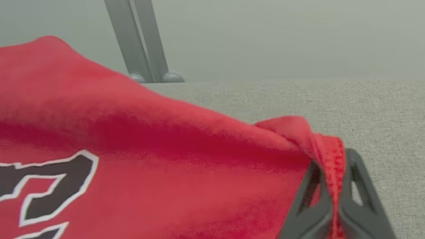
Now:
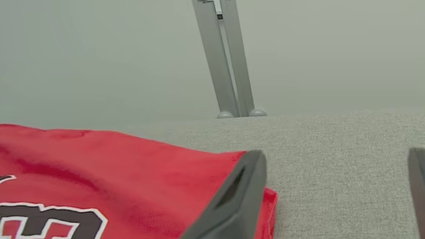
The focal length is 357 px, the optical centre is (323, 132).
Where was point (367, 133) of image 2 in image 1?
[265, 107]
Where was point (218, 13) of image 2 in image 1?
out of view
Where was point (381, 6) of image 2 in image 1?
out of view
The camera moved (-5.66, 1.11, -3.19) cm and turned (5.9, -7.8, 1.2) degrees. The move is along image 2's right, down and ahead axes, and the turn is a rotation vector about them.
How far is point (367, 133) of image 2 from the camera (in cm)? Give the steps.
In image 1: (265, 107)
Lens distortion: small
Without the rotation = (265, 107) rotated by (-5.9, 7.8, -1.2) degrees = (314, 145)
Disparity in x = 314 - 367 = -53 px
Pixels from centre = 314 - 323 = -9 px
Depth = (focal length * move right - pixels from centre * move ahead) / disparity = (357 * (-5.66) - (-9) * (-3.19)) / (-53) = (-2020.62 - 28.71) / (-53) = -2049.33 / (-53) = 38.7 cm
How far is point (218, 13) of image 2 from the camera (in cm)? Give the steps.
In image 1: out of view, so can't triangulate
Depth by eye ≈ 67.3 cm
